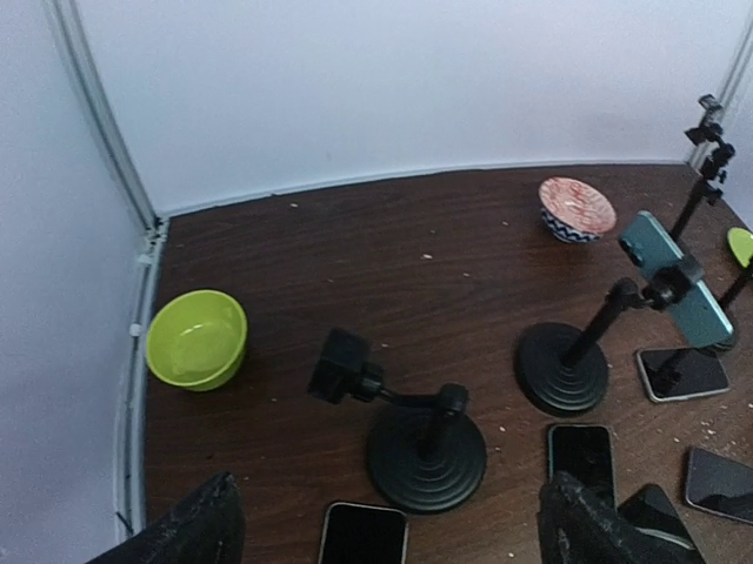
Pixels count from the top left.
1. Is a rightward sweep from the image centre the one that risks meeting the dark phone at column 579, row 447?
yes
2. If the camera had to dodge the phone stand at column 560, row 363, which way should it dodge, left or right?
left
